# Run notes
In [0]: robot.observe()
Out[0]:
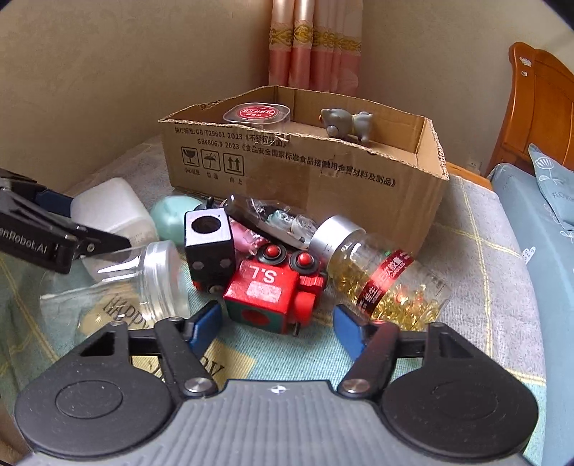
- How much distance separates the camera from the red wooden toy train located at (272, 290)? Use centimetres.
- Roughly 14.4 centimeters
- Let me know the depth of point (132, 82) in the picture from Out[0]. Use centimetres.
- Roughly 31.4 centimeters
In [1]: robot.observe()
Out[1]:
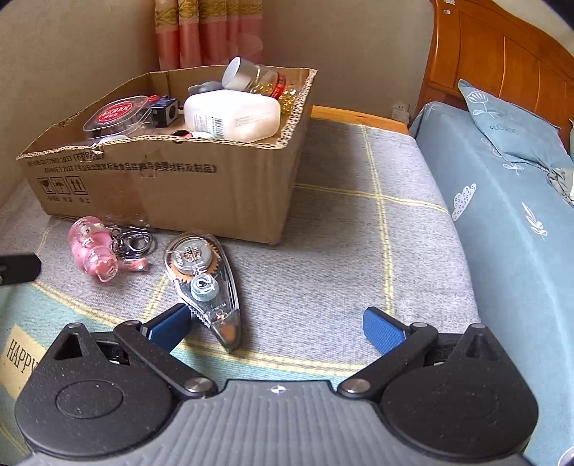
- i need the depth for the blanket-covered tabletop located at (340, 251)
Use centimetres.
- Roughly 18.6 centimeters
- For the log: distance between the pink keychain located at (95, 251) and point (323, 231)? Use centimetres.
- Roughly 16.4 centimeters
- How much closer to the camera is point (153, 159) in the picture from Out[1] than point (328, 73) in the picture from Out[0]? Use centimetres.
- 53.4 centimeters
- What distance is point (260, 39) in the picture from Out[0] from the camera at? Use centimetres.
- Roughly 56.3 centimeters
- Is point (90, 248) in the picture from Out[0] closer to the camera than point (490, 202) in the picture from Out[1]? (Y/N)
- Y
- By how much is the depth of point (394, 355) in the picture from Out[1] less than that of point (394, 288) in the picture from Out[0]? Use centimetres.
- 6.5 centimeters
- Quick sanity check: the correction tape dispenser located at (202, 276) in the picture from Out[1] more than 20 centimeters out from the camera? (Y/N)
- N
